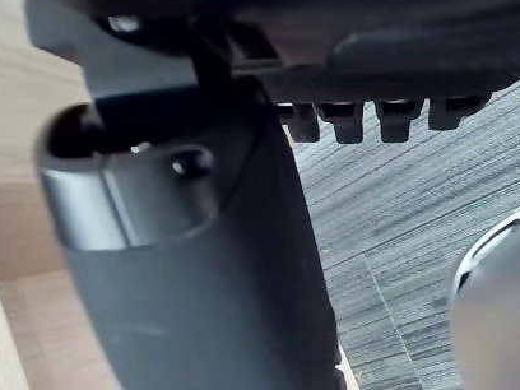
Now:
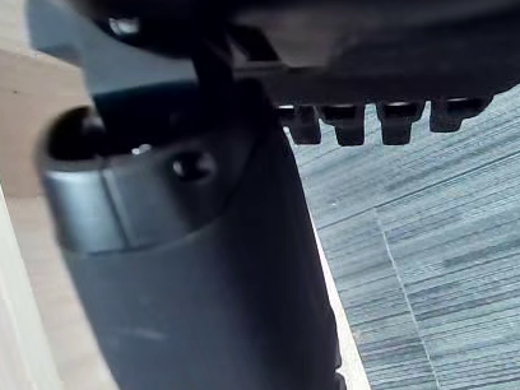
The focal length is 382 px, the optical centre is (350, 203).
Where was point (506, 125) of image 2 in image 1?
[478, 168]
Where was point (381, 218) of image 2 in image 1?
[370, 262]
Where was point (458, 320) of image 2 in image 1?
[452, 359]
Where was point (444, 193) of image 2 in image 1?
[426, 235]
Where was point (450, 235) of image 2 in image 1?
[436, 276]
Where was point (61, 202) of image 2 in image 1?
on the gripper
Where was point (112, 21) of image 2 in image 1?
on the gripper
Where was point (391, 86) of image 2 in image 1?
on the gripper
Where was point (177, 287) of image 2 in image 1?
on the gripper
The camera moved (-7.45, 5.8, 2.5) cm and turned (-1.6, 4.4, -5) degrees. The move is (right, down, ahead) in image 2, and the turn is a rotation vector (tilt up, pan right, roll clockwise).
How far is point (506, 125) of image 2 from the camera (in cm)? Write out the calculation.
In image 1: (478, 168)
Lens distortion: small
Without the rotation = (478, 168) rotated by (1.6, -4.4, 5) degrees = (449, 168)
Parallax in x = 449 - 506 = -57 px
Pixels from centre = 449 - 350 = 99 px
Depth = (focal length * move right - pixels from centre * move ahead) / parallax = (382 * (-7.45) - 99 * 2.5) / (-57) = (-2845.9 - 247.5) / (-57) = -3093.4 / (-57) = 54.3 cm
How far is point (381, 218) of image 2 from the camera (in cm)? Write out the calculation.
In image 1: (370, 262)
Lens distortion: small
Without the rotation = (370, 262) rotated by (1.6, -4.4, 5) degrees = (336, 251)
Parallax in x = 336 - 381 = -45 px
Pixels from centre = 336 - 350 = -14 px
Depth = (focal length * move right - pixels from centre * move ahead) / parallax = (382 * (-7.45) - (-14) * 2.5) / (-45) = (-2845.9 - (-35)) / (-45) = -2810.9 / (-45) = 62.5 cm
